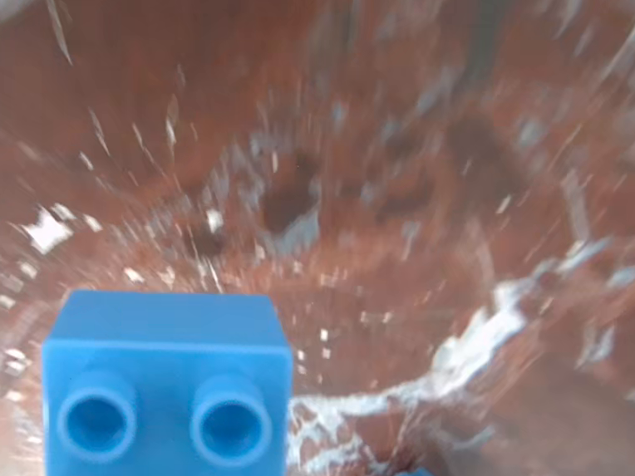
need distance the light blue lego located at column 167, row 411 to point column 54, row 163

approx. 0.116 m

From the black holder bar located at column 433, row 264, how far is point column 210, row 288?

not visible

